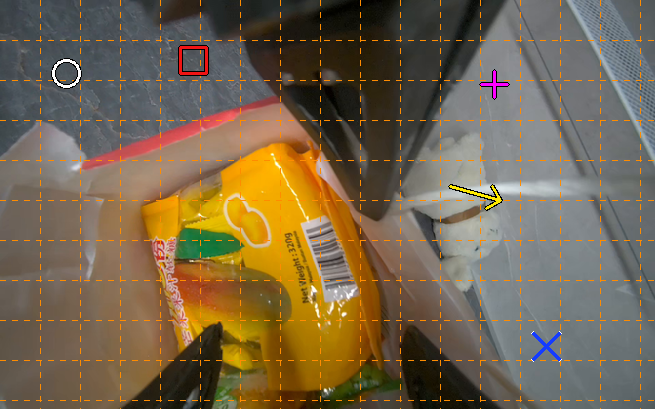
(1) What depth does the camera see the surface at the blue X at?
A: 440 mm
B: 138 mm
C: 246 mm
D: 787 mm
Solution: A
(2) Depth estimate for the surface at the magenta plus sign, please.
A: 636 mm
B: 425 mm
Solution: B
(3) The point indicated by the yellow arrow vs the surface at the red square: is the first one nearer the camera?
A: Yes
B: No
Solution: B
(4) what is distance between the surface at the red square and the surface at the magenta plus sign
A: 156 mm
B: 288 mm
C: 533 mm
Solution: C
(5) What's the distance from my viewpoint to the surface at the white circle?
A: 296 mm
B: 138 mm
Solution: A
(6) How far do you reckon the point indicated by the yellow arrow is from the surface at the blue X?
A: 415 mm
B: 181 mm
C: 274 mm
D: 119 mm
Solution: C
